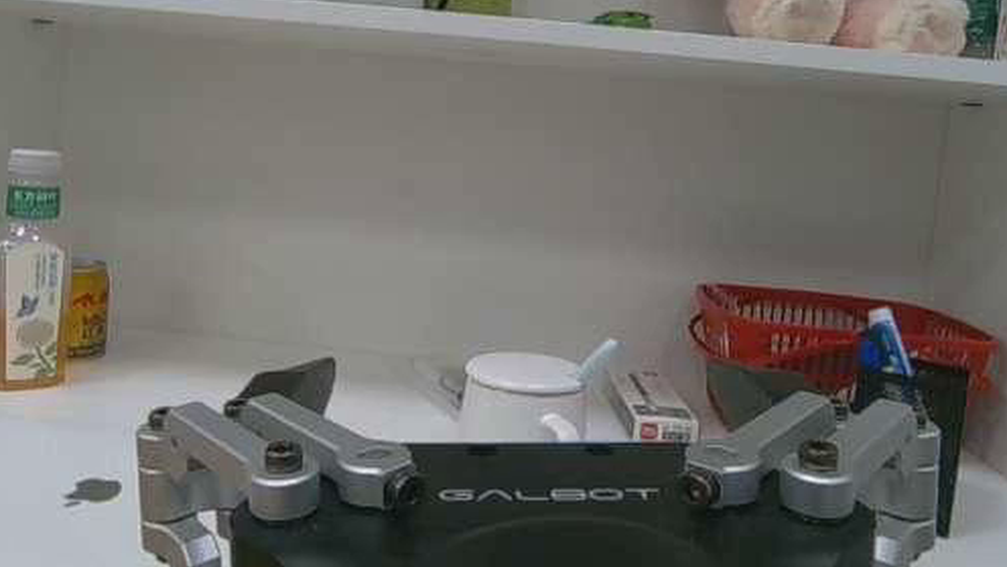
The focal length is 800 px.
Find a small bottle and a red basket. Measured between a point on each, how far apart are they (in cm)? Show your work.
Small bottle: at (29, 259), depth ≈ 65.5 cm
Red basket: at (748, 326), depth ≈ 68.0 cm
Offset across the image ≈ 60.1 cm
Depth offset = 68.0 - 65.5 = 2.5 cm
Total distance = √(offset across the image² + depth offset²) = √(60.1² + 2.5²) = 60.2 cm
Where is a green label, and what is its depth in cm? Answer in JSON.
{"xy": [25, 200], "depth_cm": 66.1}
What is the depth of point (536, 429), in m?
0.508
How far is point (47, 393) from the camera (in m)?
0.666
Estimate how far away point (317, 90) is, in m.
0.851
